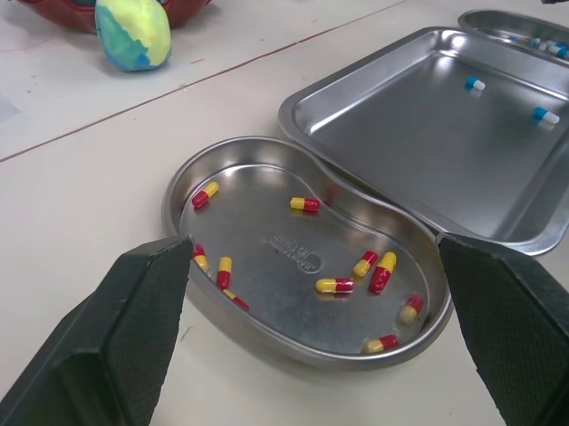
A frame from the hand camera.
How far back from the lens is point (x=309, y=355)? Roughly 6.2 inches.
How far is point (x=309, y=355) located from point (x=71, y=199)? Roughly 7.2 inches.
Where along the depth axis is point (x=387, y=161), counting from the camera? Roughly 11.0 inches.
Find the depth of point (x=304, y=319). Roughly 7.4 inches.
